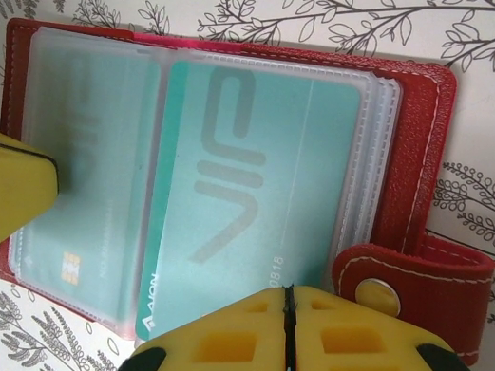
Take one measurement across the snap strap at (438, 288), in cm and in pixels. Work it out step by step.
Real size: about 3.1 cm
Endpoints: (357, 245), (486, 314)
Size in the image = sqrt((486 - 357)^2 + (314 - 245)^2) = 146 px
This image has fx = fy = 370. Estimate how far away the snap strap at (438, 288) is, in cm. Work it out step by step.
Distance from the camera = focal length * real size / size in the image = 370 * 3.1 / 146 = 7.9 cm
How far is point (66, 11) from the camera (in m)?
0.141
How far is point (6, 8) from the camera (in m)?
0.155
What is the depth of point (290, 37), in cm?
10.6
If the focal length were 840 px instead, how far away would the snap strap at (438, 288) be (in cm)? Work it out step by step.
Distance from the camera = focal length * real size / size in the image = 840 * 3.1 / 146 = 17.8 cm
